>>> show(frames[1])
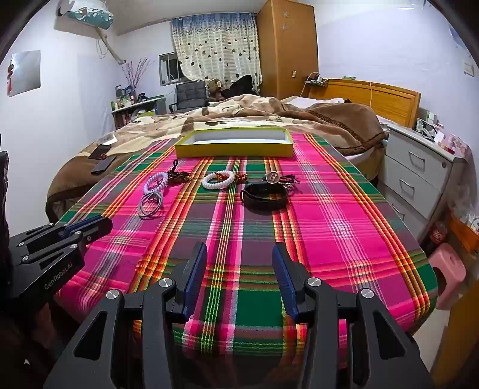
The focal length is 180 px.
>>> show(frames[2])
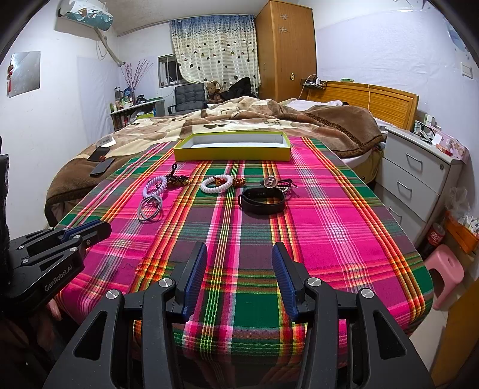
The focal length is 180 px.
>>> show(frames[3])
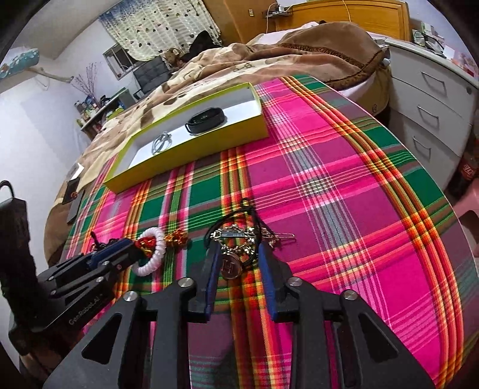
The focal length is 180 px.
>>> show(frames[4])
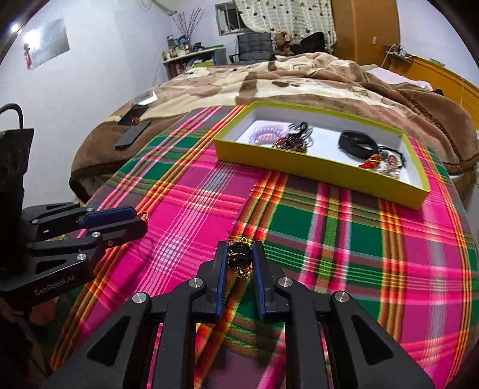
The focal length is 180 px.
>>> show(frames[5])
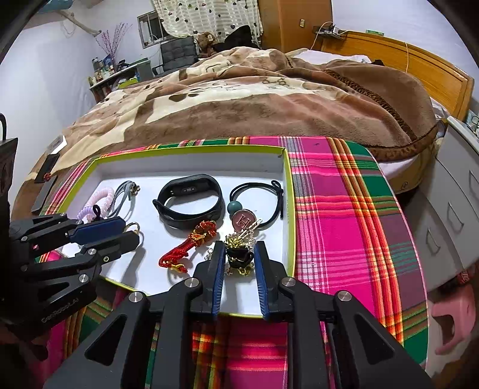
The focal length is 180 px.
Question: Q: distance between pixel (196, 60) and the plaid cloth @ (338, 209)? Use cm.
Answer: ~228.4 cm.

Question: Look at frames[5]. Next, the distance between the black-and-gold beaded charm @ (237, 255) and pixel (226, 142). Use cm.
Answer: ~17.2 cm.

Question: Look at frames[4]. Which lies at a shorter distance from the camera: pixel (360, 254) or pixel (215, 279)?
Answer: Pixel (215, 279).

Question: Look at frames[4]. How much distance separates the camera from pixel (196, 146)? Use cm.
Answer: ~28.1 cm.

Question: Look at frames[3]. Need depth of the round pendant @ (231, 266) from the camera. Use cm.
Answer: ~12.9 cm.

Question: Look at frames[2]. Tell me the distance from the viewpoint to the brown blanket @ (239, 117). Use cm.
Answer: ~120.4 cm.

